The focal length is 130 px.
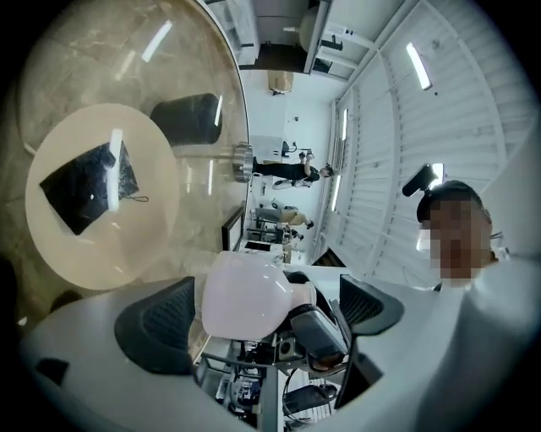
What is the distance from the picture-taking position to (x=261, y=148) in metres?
2.28

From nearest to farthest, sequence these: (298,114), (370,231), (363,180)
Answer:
(370,231), (363,180), (298,114)

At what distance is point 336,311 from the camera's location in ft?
0.50

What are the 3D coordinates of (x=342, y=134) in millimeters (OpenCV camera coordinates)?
(2621, -2999, 3792)

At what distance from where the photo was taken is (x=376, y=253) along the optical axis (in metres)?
2.21

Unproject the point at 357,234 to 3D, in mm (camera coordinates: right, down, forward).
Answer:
(2464, 475, 3174)

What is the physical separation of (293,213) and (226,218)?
2.96 meters

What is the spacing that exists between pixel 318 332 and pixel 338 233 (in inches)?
178.78

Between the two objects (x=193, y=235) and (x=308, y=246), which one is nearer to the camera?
(x=193, y=235)

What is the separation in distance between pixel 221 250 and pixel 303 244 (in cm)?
569.5

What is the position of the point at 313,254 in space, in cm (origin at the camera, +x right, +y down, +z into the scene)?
(199.7, 173.0, 565.5)

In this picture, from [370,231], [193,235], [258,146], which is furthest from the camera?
[370,231]

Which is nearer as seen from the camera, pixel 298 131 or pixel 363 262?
pixel 363 262

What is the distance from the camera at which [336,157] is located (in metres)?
4.38

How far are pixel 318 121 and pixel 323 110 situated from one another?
64.7 cm

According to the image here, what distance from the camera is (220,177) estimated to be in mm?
247

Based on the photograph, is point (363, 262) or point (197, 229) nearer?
point (197, 229)

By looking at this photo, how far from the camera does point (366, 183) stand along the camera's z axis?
9.800ft

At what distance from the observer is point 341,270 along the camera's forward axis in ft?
9.46

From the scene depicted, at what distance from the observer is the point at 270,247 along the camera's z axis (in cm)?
222.2

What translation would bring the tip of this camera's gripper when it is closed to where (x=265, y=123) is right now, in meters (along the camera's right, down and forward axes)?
(-0.084, -1.448, 1.542)

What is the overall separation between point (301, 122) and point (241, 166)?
19.959ft

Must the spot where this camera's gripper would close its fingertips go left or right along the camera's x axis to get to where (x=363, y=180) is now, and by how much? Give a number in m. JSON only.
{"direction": "right", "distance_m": 2.659}

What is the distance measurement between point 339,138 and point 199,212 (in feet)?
18.72

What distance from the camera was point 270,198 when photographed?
209.16 inches

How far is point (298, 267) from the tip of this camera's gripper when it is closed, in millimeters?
3099

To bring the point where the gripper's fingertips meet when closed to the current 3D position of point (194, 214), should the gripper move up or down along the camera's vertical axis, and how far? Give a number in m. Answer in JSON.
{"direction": "up", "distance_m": 0.057}
